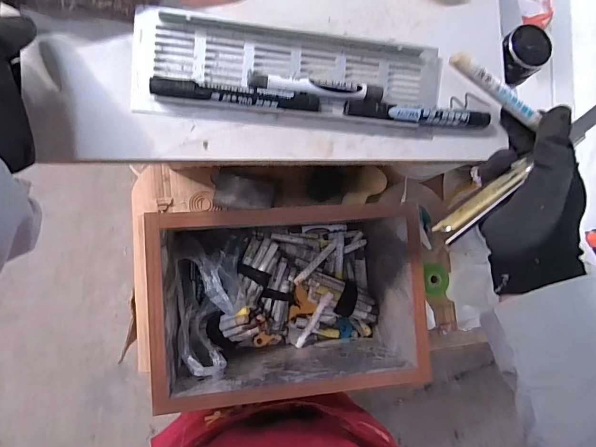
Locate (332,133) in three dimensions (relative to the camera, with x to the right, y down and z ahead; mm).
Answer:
(28, -75, 308)

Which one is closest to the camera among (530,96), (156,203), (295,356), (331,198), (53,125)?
(53,125)

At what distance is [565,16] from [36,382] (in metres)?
1.644

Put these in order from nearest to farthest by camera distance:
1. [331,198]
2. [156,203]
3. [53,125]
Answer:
1. [53,125]
2. [156,203]
3. [331,198]

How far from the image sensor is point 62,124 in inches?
10.53

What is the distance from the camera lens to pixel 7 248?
21.9 centimetres

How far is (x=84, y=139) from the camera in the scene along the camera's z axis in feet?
0.884

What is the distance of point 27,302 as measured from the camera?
1.102 m

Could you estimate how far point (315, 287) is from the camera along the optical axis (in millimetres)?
600

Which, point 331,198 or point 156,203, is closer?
point 156,203

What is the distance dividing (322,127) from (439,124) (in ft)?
0.328

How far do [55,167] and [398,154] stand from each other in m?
1.118

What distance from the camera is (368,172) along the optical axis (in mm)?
665

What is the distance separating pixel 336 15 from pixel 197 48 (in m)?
0.122

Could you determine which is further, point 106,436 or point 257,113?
point 106,436

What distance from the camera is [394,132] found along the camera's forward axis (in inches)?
12.56

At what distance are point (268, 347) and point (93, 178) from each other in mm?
862

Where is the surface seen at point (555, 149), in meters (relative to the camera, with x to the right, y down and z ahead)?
(0.199, -0.057, 0.292)

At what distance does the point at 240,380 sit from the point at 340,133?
33.9cm

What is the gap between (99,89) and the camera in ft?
0.907

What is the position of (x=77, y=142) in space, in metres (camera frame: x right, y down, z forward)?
(-0.165, -0.060, 0.269)

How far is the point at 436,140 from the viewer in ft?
1.073

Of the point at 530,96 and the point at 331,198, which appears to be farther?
the point at 530,96
